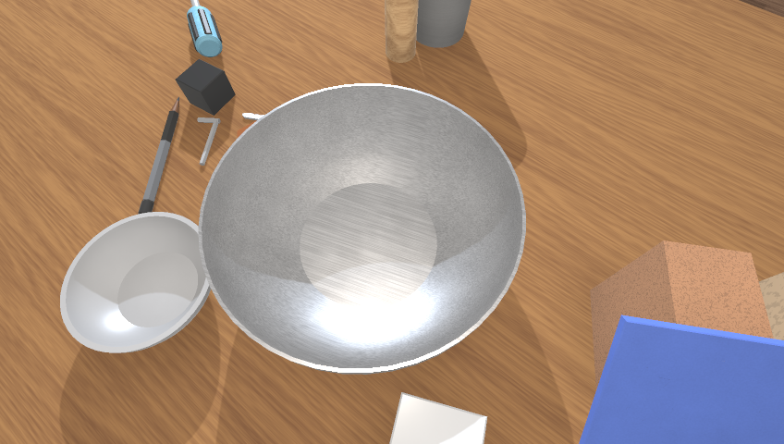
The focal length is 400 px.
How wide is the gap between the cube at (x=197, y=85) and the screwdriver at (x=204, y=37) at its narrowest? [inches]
About 1.3 in.
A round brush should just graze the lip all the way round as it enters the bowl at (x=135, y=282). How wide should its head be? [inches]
About 3.6 in.
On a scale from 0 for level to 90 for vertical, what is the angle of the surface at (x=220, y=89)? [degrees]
About 90 degrees.
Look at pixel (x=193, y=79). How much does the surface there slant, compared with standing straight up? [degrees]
About 90 degrees.
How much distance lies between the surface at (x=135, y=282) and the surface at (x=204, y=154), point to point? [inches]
About 4.8 in.
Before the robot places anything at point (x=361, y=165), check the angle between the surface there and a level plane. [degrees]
About 28 degrees.
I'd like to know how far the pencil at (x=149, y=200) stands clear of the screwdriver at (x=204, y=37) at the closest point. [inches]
About 2.1 in.
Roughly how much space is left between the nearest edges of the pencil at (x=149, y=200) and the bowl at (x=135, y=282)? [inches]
About 1.0 in.
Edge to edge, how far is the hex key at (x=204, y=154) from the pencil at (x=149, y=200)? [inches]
About 0.7 in.
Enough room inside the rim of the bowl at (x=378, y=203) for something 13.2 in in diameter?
No.
